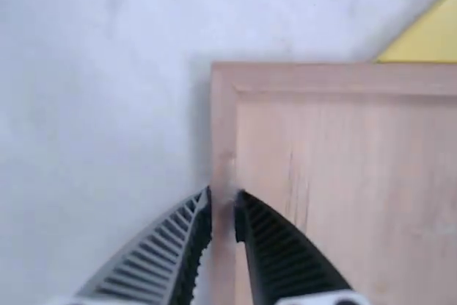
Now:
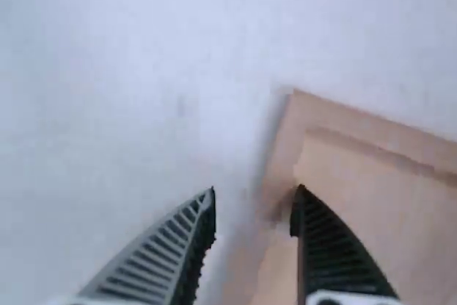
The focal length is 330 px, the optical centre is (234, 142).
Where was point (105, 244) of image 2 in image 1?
[30, 147]
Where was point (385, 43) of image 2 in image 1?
out of view
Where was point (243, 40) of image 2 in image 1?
out of view
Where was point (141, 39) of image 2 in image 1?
out of view
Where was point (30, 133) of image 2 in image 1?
out of view
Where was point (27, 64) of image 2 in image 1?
out of view
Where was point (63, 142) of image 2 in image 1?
out of view
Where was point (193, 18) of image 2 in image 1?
out of view
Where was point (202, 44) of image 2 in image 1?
out of view
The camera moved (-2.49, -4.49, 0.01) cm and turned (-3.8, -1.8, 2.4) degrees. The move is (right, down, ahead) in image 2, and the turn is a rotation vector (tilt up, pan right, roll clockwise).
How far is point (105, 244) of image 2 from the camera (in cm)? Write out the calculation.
In image 1: (30, 147)
Lens distortion: small
Without the rotation = (30, 147) rotated by (3.8, 1.8, -2.4) degrees = (44, 133)
Disparity in y = 133 − 244 = -111 px
Pixels from centre = 133 − 142 = -9 px
Depth = (focal length × move down − pixels from centre × move ahead) / disparity = (330 × (-4.49) − (-9) × 0.01) / (-111) = (-1481.7 − (-0.09)) / (-111) = -1481.61 / (-111) = 13.3 cm
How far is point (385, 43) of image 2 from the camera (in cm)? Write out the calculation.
In image 1: out of view, so can't triangulate
Estimated depth ≈ 11.2 cm
